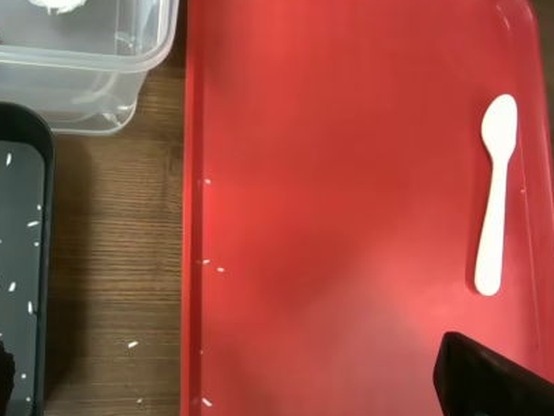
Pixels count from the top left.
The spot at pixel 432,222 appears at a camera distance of 14 inches.
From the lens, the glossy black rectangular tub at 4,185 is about 10 inches away.
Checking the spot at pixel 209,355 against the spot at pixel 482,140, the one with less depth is the spot at pixel 209,355.
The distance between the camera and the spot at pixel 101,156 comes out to 11 inches.
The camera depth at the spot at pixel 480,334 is 14 inches.
